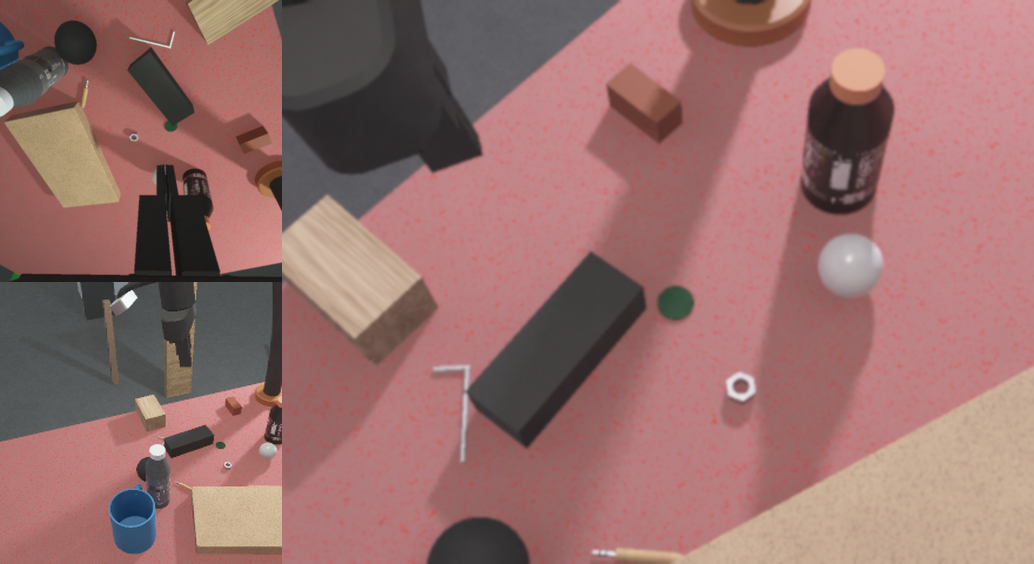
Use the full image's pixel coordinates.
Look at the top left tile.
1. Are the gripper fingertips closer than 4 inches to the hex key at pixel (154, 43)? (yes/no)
No.
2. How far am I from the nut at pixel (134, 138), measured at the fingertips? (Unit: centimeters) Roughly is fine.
I'd put it at 26 centimeters.
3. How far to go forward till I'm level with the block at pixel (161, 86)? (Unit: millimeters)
Roughly 197 millimeters ahead of the tips.
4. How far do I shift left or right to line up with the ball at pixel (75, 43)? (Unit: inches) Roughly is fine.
Looks like 4 inches left.
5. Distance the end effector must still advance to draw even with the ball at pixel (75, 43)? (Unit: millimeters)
Approximately 170 millimeters.
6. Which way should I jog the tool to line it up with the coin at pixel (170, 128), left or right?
It's right for the coin at pixel (170, 128).
